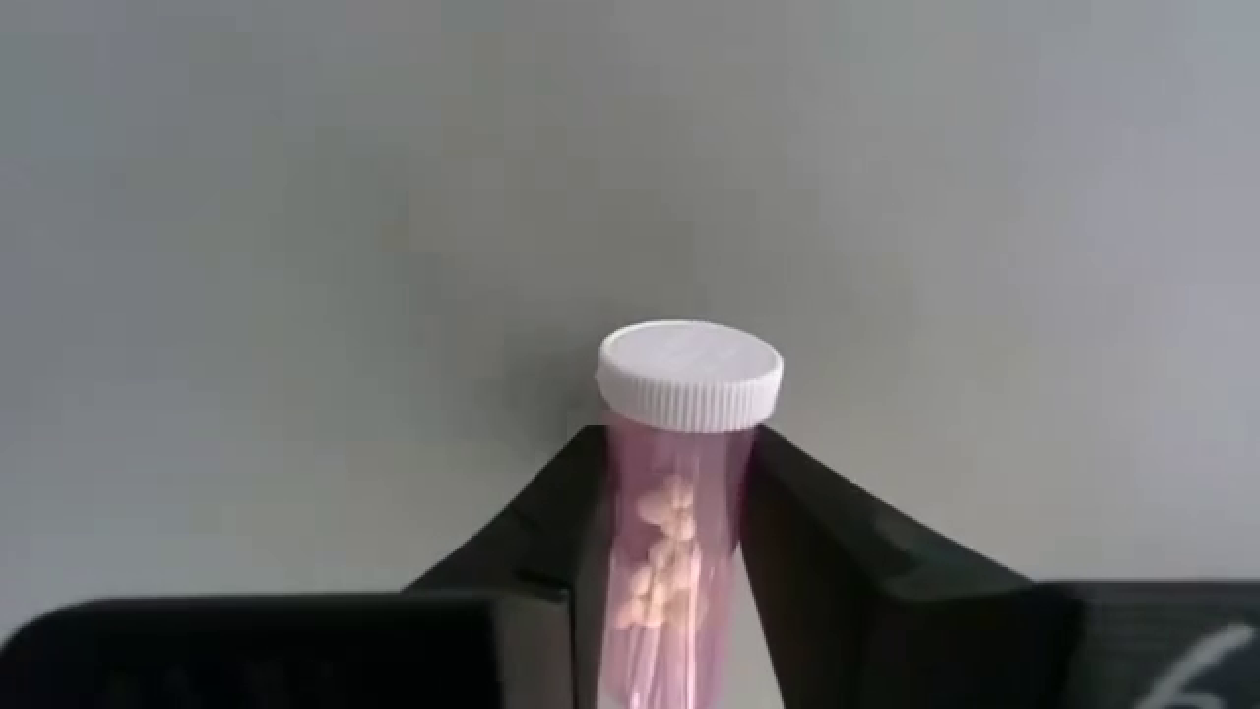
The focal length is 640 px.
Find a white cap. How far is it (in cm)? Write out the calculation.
Pixel: (688, 375)
Edges: (597, 376), (782, 376)
Size in the image = 782 - 597 = 185 px
True size ~ 2.7 cm
Depth = focal length * true size / size in the image = 640 * 2.7 / 185 = 9.3 cm
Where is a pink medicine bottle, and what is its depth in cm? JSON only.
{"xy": [676, 473], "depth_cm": 9.1}
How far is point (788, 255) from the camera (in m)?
0.107
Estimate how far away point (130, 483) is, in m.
0.109
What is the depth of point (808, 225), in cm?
10.6
